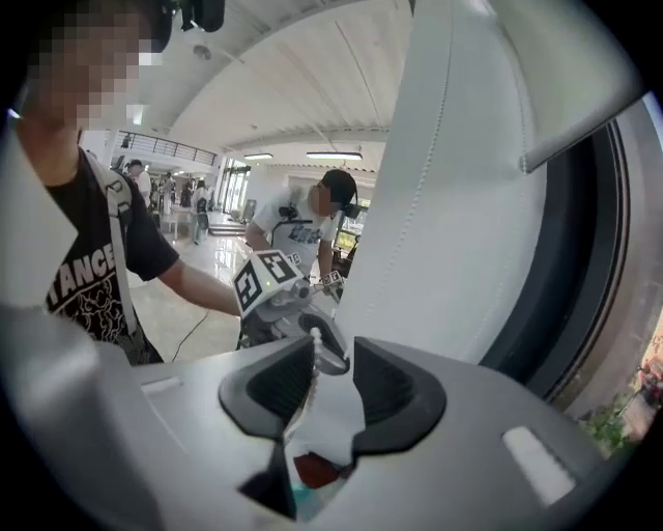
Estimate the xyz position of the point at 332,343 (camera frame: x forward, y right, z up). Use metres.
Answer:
(0.182, -0.002, -0.100)

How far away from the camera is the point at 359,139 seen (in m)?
2.241

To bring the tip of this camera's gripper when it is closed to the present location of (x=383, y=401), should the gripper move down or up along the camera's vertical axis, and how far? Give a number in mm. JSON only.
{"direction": "down", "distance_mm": 23}

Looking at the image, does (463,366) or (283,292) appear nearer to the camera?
(463,366)

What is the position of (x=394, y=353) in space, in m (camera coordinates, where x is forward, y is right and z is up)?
(0.078, 0.034, -0.051)

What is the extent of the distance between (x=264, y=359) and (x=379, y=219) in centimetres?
19.1

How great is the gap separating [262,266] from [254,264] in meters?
0.010

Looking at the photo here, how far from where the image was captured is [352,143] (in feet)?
7.946

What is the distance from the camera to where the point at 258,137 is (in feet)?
9.805

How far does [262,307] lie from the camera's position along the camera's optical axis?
172 mm

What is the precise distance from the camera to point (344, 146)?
2.629 m

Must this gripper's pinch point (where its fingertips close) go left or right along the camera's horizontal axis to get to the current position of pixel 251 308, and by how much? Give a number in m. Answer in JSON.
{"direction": "left", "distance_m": 0.089}

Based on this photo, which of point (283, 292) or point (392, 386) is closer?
point (392, 386)

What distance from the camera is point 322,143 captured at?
2616mm

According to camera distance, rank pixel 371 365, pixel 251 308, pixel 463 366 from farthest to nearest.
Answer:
pixel 251 308 > pixel 371 365 > pixel 463 366

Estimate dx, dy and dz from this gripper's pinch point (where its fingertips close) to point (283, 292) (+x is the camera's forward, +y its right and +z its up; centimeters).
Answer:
(8.6, -5.7, 1.5)

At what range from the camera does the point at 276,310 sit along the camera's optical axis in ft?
0.587

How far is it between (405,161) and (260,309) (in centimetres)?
25.8

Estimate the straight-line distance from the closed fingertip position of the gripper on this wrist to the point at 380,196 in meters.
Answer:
0.176

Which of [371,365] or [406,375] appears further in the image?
[371,365]

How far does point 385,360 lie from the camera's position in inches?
2.77

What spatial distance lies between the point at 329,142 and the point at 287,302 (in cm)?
329.7

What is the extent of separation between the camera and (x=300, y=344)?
0.305 feet

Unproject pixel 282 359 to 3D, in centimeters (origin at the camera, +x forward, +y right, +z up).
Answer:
(7.3, -2.7, -5.1)

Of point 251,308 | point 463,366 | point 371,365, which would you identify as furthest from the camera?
point 251,308

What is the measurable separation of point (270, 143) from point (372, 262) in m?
4.163

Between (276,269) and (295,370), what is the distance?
0.134 metres
